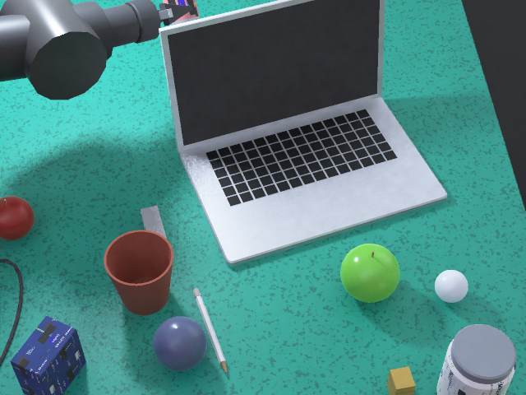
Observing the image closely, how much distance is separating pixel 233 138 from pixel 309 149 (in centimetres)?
11.8

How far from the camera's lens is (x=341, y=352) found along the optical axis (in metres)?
1.12

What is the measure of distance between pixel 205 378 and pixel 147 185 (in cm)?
33.3

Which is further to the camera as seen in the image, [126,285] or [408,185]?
[408,185]

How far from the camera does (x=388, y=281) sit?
112.3cm

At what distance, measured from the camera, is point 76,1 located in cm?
158.9

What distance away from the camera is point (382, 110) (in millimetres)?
1386

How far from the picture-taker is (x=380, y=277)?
3.668 feet

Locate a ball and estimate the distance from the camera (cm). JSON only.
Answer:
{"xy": [451, 285], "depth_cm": 113.7}

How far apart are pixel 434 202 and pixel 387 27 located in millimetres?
405

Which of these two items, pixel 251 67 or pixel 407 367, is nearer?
pixel 407 367

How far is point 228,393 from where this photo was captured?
1081 millimetres

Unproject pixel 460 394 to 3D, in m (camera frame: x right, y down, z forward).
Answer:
(0.226, 0.225, 1.014)

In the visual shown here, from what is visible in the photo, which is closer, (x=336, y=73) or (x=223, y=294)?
(x=223, y=294)

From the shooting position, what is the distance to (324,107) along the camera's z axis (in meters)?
1.38

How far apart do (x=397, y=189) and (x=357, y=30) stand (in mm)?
243

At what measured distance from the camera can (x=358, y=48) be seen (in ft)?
4.37

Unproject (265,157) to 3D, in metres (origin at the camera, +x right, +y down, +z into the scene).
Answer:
(0.003, -0.059, 1.320)
